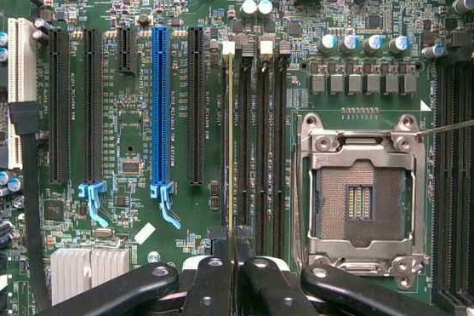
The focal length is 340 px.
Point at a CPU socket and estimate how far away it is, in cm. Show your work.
Position in the image: (362, 177)
Edge pixels: (309, 201), (425, 201)
Size in the image = 425 - 309 = 116 px
True size: about 6.8 cm
Depth = focal length * true size / size in the image = 340 * 6.8 / 116 = 19.9 cm
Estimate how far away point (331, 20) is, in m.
0.195
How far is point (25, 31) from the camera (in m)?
0.189
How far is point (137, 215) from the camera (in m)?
0.201
